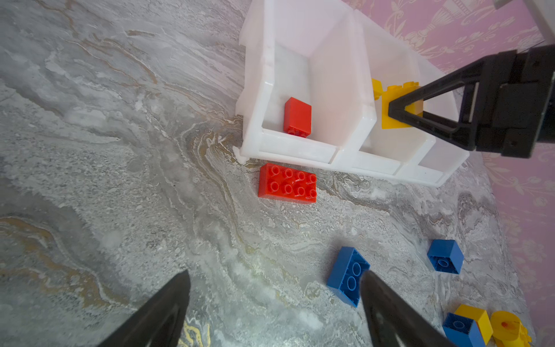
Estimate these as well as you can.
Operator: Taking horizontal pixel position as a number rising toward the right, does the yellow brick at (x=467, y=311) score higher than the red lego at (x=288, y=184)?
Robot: yes
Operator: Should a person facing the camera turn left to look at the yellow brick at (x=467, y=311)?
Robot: yes
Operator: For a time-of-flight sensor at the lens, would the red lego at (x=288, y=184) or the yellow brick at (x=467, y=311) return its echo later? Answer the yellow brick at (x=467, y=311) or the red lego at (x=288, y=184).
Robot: the yellow brick
